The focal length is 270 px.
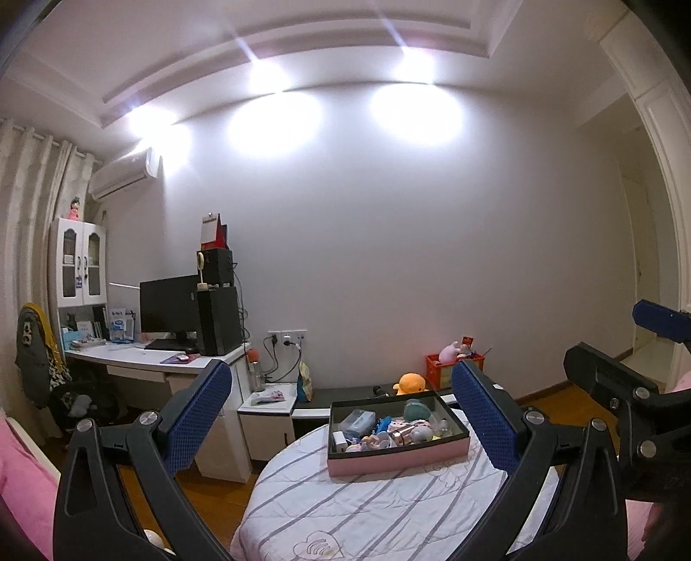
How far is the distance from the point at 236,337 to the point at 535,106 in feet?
10.378

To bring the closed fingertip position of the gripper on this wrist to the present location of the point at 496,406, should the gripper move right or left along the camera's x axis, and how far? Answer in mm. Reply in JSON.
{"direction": "right", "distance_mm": 53}

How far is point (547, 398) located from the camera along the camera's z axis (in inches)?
59.12

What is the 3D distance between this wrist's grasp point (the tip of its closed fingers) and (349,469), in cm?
42.0

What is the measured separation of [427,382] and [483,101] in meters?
2.239

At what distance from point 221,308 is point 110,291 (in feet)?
4.632

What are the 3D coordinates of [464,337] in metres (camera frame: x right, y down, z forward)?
(0.821, 0.347, 1.586)

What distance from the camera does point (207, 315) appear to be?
4.227ft

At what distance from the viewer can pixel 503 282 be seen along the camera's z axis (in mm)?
1582

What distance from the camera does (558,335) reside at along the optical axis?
5.129 ft

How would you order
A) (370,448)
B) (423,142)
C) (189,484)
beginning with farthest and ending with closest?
(423,142)
(189,484)
(370,448)

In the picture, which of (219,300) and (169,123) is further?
(169,123)

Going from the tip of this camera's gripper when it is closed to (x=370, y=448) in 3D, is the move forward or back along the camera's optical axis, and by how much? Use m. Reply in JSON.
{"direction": "forward", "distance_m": 0.304}

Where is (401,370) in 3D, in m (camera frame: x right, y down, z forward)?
(0.395, 0.550, 1.599)

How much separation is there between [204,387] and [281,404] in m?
1.398

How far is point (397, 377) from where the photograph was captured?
5.246 feet

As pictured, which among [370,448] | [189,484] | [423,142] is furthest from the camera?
[423,142]

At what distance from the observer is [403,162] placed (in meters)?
1.600

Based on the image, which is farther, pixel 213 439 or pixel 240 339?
pixel 240 339

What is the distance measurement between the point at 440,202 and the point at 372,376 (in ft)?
3.961

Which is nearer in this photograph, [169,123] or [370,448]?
[370,448]

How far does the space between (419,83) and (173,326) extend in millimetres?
2537

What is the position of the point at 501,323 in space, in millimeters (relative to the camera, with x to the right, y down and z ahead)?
(1122, 267, 1582)

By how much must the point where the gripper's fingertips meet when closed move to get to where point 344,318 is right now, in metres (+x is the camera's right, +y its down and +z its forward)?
(0.034, 0.171, 1.478)

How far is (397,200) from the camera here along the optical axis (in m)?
1.600

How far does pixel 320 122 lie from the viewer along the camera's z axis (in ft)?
5.315

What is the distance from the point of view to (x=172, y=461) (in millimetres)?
60
